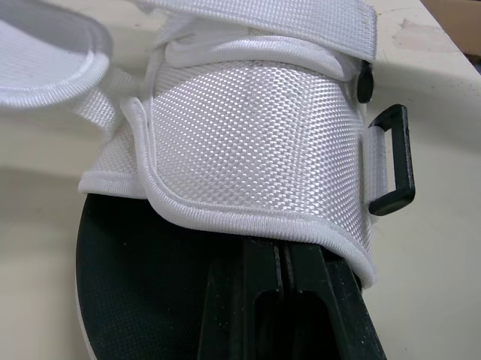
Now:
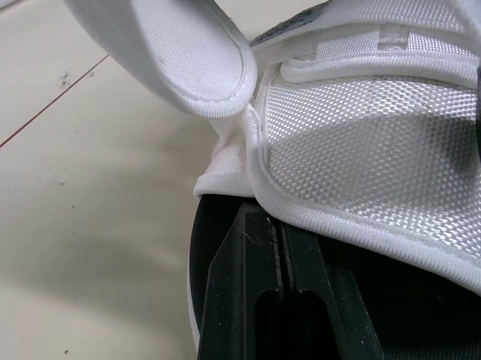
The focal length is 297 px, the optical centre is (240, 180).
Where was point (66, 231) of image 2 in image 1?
out of view
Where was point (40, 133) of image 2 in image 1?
out of view
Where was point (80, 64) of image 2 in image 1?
out of view
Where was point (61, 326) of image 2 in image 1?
out of view
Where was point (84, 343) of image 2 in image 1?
out of view
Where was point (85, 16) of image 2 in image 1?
out of view
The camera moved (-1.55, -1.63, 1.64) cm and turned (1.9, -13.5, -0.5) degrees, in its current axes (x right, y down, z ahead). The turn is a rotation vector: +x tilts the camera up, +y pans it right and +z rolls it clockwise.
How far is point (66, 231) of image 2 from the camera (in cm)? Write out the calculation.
Same point in image 1: out of view, so can't triangulate
Depth by eye ≈ 12.8 cm
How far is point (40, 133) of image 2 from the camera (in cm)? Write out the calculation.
Same point in image 1: out of view, so can't triangulate
Depth by eye ≈ 18.3 cm
